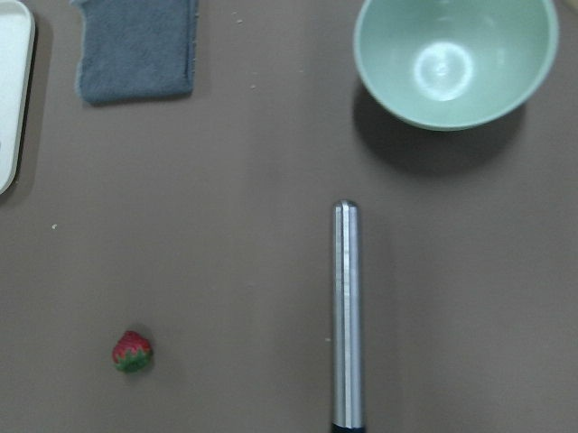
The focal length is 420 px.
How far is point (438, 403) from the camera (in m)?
0.320
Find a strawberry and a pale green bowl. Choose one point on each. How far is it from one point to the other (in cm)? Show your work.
Strawberry: at (133, 351), depth ≈ 35.9 cm
Pale green bowl: at (450, 65), depth ≈ 34.1 cm
Offset in the image plane ≈ 35.8 cm
Depth offset = 35.9 - 34.1 = 1.8 cm
Straight-line distance = √(offset in the image plane² + depth offset²) = √(35.8² + 1.8²) = 35.8 cm
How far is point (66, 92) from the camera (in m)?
0.439
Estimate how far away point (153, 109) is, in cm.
41.0
